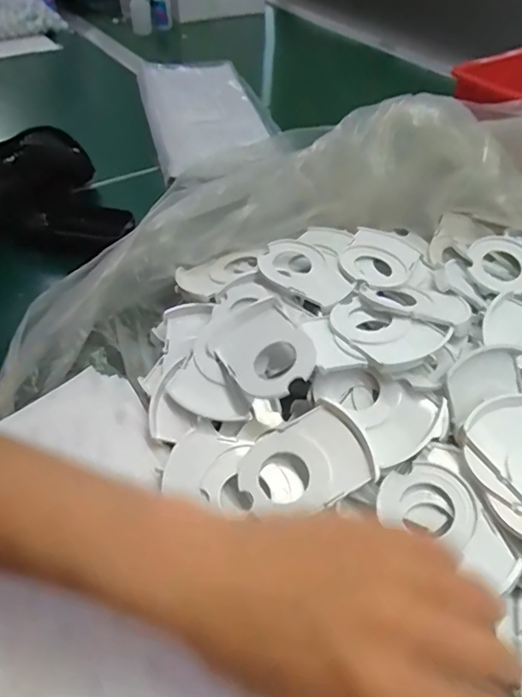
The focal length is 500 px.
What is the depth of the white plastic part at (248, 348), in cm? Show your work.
Edge pixels: (227, 319), (288, 394)
Physical size ~ 6.4 cm
Size in the image = sqrt((288 - 227)**2 + (394 - 319)**2) = 97 px
Depth = focal length * physical size / size in the image = 500 * 6.4 / 97 = 33.0 cm
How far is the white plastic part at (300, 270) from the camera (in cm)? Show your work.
Edge pixels: (268, 246), (352, 290)
Physical size ~ 7.1 cm
Size in the image = sqrt((352 - 268)**2 + (290 - 246)**2) = 95 px
Depth = focal length * physical size / size in the image = 500 * 7.1 / 95 = 37.4 cm
